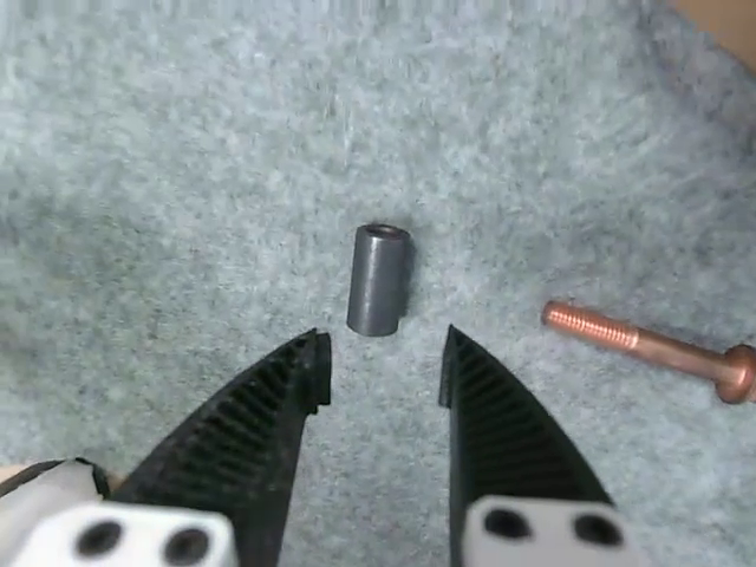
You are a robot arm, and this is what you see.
The true width of the sleeve is 2.1 centimetres.
The depth at the sleeve is 17.3 centimetres.
Lengthwise, the sleeve comes in at around 3.7 centimetres.
Judging by eye, the copper-coloured bolt is 17.3 centimetres from the camera.
